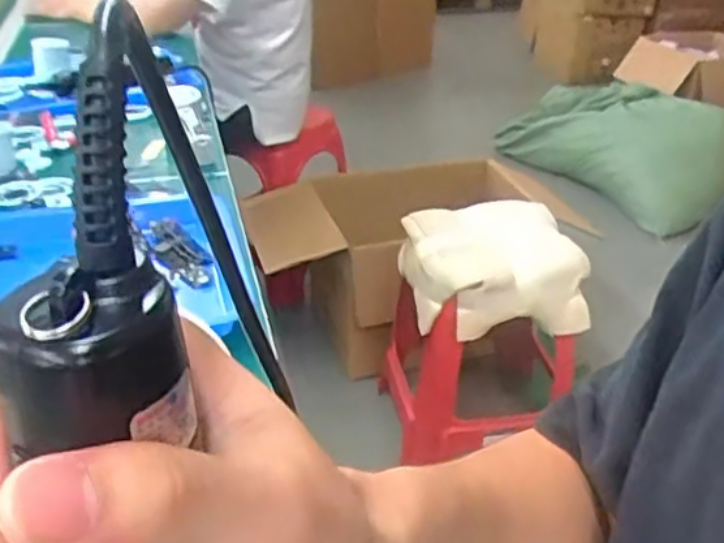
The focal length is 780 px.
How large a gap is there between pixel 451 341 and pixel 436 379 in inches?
3.08

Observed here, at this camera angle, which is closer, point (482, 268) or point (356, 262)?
point (482, 268)

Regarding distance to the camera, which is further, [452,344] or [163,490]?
[452,344]

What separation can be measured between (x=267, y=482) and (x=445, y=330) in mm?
1261

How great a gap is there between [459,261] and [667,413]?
43.83 inches

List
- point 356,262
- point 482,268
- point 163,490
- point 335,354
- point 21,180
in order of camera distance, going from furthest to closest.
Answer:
point 335,354
point 356,262
point 482,268
point 21,180
point 163,490

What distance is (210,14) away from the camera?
5.593 ft

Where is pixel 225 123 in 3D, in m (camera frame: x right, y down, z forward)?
(-0.319, -0.348, 1.826)

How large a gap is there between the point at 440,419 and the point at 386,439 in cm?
40.5

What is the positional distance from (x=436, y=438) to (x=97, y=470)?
136.5cm

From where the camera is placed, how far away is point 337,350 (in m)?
1.908

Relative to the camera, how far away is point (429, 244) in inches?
58.43

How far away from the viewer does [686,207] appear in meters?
2.563

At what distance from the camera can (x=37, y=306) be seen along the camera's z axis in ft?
0.497

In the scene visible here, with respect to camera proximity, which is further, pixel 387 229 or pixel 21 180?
pixel 387 229

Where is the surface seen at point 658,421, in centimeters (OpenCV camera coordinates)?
(12.1, 6.1, 31.5)

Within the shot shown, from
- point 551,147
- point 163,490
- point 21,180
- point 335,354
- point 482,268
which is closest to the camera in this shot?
point 163,490

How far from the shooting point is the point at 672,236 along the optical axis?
250.4cm

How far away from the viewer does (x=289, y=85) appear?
6.296ft

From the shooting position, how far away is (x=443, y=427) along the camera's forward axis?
146.8 centimetres

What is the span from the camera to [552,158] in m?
2.868

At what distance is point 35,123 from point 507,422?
986 millimetres

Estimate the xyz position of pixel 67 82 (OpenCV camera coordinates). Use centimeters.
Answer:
(-44.8, -28.7, 118.7)
